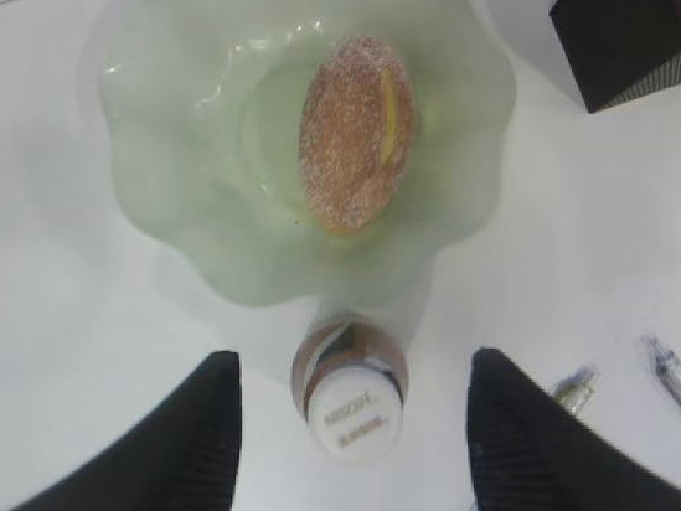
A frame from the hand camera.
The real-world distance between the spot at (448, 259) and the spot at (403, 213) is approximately 5 centimetres.
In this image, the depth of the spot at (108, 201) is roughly 37 centimetres.
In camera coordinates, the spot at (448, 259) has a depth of 37 centimetres.
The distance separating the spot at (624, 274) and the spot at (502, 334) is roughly 8 centimetres.
